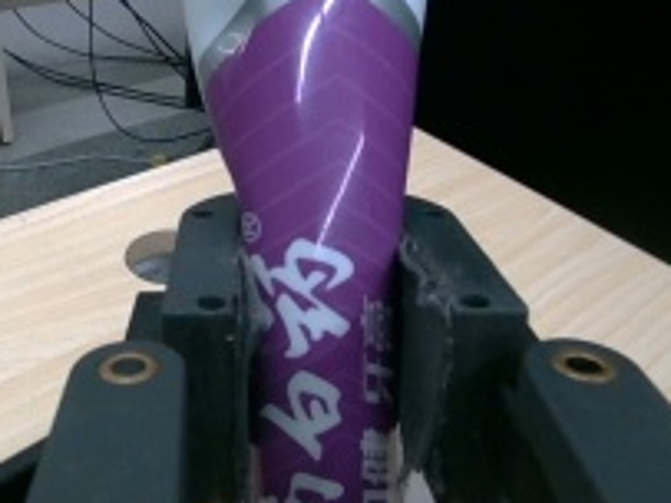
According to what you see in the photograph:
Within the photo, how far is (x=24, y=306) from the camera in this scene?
0.36 meters

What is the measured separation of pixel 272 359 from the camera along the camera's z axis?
0.09 m

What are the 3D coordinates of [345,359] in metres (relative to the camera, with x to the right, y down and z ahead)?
(0.001, 0.013, 0.088)

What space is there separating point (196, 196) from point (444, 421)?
15.90 inches

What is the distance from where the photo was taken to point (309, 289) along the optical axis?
8.7 cm

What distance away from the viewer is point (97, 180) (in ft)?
5.29

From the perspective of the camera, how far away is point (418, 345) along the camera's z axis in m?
0.09

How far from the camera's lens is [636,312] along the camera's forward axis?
1.430 ft

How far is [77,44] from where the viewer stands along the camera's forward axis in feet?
6.63

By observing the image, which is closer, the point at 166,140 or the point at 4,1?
the point at 4,1

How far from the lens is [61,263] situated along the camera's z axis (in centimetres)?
39.3

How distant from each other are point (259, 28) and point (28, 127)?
6.063 feet

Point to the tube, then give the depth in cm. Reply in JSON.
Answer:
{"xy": [322, 236], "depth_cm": 8.7}

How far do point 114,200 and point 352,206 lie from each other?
1.277 feet

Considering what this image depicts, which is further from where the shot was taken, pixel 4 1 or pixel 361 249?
pixel 4 1

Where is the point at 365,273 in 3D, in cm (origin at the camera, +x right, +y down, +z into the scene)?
(0.3, 0.2, 8.9)

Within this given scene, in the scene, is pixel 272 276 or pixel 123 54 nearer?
pixel 272 276
